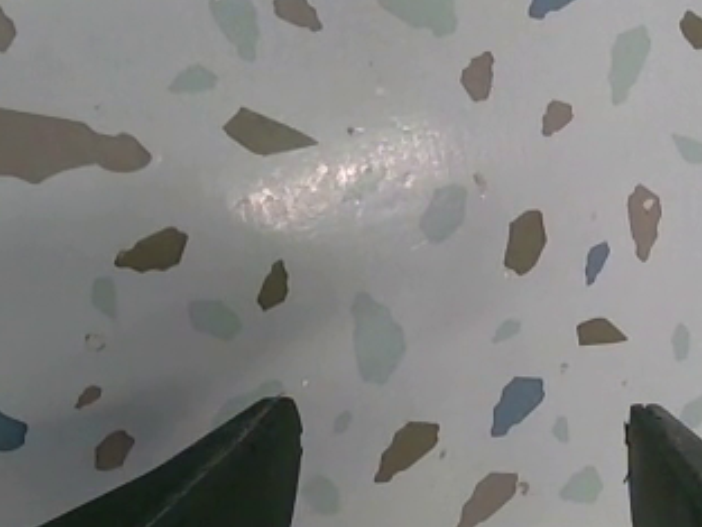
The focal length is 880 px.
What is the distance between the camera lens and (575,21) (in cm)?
20.3

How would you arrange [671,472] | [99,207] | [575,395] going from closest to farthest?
[671,472] → [99,207] → [575,395]

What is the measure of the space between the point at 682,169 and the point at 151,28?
0.141 meters

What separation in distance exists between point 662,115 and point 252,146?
11.1 centimetres

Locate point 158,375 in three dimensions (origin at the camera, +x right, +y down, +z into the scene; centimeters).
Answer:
(-3.7, 2.2, 18.0)

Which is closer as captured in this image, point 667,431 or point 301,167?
point 667,431

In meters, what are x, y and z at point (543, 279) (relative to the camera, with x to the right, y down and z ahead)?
(0.048, 0.004, 0.216)

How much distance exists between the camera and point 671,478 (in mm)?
105

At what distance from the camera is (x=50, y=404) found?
0.172 metres

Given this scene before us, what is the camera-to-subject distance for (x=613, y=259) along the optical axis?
224 millimetres

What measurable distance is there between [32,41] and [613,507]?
189mm

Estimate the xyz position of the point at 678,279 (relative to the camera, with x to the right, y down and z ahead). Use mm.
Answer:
(92, 4, 237)

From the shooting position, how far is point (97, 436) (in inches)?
6.97

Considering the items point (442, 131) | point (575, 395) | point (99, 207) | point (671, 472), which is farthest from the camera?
point (575, 395)

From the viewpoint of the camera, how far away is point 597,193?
217mm

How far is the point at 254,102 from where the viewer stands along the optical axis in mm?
176

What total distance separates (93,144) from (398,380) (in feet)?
0.272

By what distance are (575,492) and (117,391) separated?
0.128 m

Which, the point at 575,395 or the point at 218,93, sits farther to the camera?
the point at 575,395

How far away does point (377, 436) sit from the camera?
0.204 meters

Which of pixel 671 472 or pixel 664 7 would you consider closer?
pixel 671 472

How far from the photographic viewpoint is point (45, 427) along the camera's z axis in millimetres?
173

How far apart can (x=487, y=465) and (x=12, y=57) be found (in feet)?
0.459
